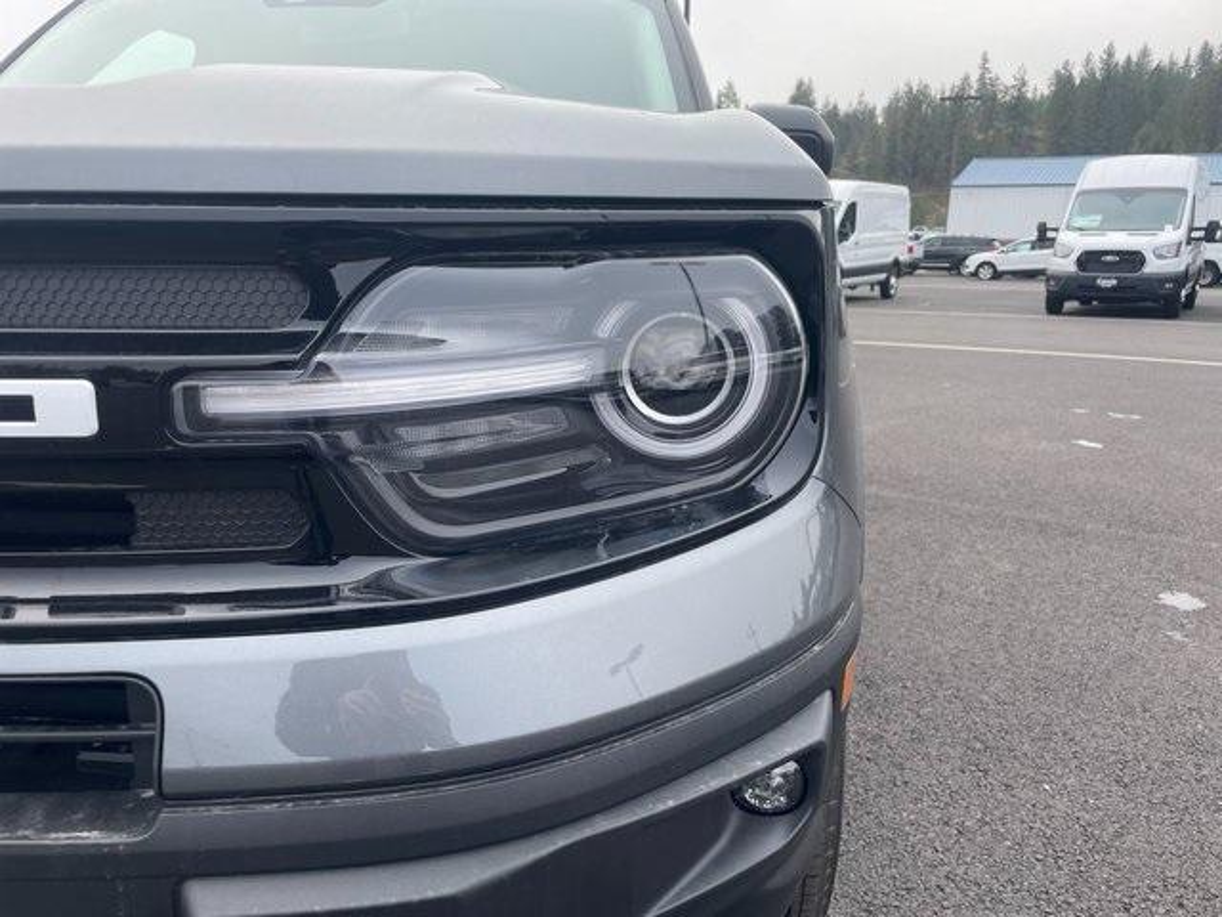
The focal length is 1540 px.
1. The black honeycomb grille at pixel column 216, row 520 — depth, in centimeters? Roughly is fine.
126
